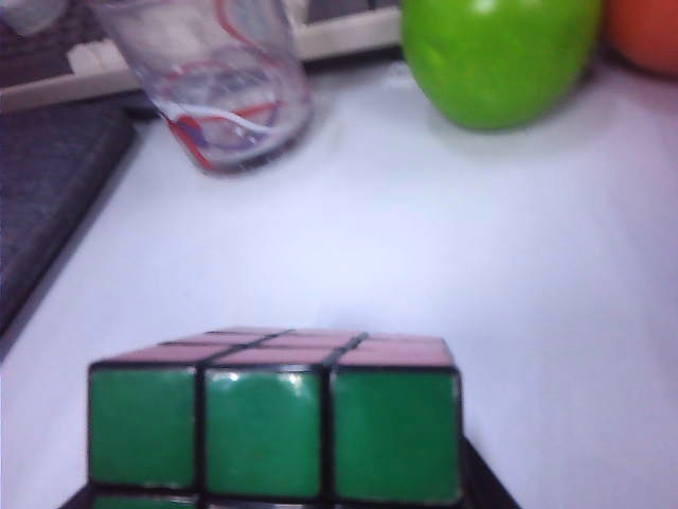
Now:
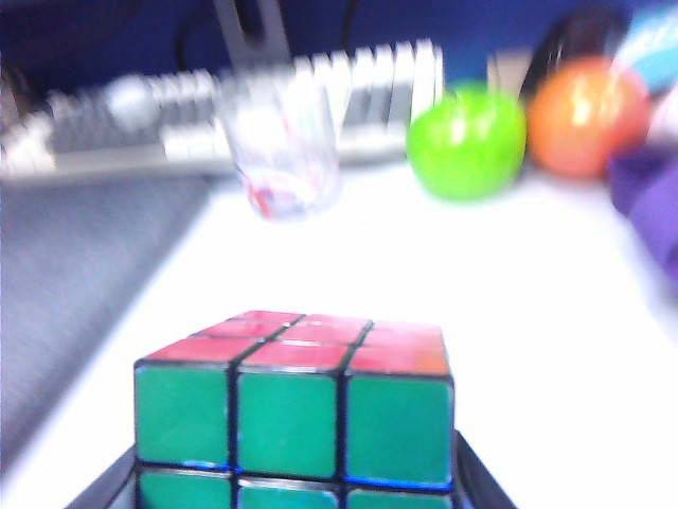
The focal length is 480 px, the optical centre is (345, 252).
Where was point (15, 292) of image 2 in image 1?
out of view
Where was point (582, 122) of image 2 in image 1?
out of view
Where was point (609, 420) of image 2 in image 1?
out of view
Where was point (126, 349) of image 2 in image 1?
out of view
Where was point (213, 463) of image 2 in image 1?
moved
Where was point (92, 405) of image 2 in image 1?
out of view
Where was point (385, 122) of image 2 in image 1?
out of view
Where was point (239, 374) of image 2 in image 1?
moved
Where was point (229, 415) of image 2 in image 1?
moved
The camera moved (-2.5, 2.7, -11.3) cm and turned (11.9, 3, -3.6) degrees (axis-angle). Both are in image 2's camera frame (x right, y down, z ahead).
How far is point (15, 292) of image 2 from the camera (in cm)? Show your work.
In image 1: out of view, so can't triangulate
Depth by eye: about 30.9 cm
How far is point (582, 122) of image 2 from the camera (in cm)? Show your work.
In image 1: out of view, so can't triangulate
Depth by eye: about 30.4 cm
